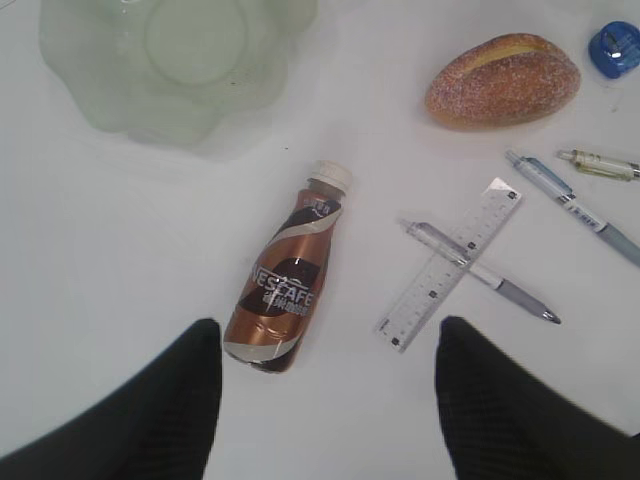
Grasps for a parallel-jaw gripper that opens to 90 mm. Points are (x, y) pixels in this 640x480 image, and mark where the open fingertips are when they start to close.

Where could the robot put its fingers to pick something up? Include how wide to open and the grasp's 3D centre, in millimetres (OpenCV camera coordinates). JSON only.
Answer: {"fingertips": [[490, 33], [509, 139]], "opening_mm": 84, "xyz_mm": [137, -106, 380]}

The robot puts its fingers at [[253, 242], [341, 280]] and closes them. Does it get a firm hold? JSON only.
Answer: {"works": true}

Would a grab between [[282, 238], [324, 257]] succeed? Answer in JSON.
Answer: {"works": false, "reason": "too_narrow"}

